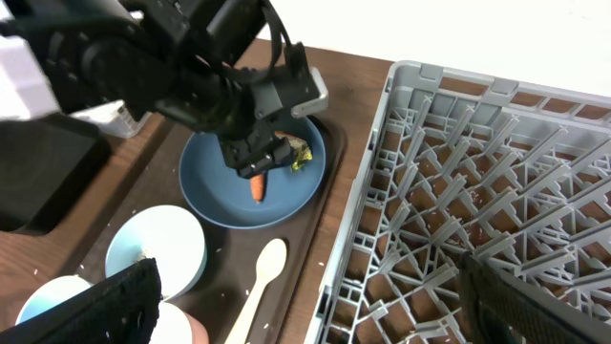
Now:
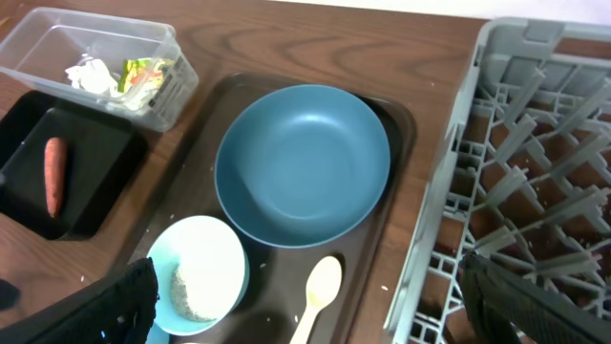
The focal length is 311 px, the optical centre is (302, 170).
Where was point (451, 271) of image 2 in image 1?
[371, 246]
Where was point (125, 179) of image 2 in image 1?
[87, 179]
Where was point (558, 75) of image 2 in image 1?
[445, 104]
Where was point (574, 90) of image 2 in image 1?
[457, 116]
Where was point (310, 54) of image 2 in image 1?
hidden
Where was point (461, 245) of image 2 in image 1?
[379, 226]
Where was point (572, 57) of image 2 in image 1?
[451, 92]
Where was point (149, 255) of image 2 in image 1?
[114, 240]
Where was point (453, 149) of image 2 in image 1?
[370, 148]
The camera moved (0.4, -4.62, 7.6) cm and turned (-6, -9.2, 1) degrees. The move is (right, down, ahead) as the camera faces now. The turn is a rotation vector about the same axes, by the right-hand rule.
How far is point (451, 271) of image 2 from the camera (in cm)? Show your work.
In image 1: (371, 246)
Lens distortion: small
Corrected for the turn = (371, 246) rotated by (6, 9.2, -1) degrees = (425, 213)
Disparity in y = 213 − 271 = -58 px
Pixels from centre = 213 − 170 = 43 px
Depth = (focal length × move down − pixels from centre × move ahead) ÷ disparity = (311 × (-4.62) − 43 × 7.6) ÷ (-58) = (-1436.82 − 326.8) ÷ (-58) = -1763.62 ÷ (-58) = 30.4 cm
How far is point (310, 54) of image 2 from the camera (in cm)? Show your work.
In image 1: hidden, so can't triangulate
Depth ≈ 47.7 cm
